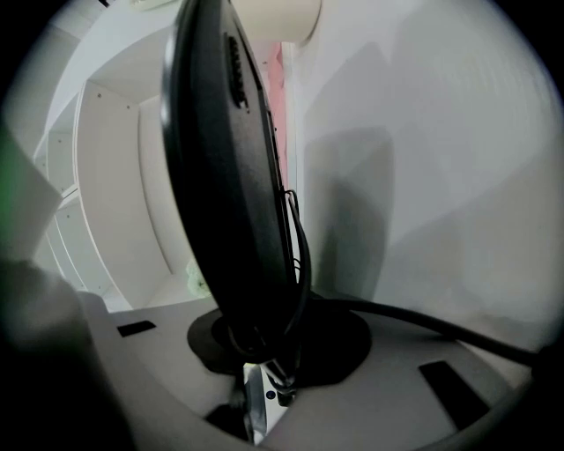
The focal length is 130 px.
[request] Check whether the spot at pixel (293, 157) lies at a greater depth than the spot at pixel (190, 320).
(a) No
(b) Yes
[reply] a
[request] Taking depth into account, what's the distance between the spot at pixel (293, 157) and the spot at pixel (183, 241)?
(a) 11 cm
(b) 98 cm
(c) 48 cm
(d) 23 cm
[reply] c
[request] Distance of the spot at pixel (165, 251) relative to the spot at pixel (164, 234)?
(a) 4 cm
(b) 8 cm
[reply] b
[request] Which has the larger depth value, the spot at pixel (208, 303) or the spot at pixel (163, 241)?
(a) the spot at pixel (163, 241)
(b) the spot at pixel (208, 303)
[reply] a
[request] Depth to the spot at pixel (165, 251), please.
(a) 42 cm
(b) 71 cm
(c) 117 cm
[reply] a
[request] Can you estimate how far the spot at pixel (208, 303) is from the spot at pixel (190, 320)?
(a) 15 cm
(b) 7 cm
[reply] b
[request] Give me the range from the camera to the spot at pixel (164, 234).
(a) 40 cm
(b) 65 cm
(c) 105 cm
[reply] a
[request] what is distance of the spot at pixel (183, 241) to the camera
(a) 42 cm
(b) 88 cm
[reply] a
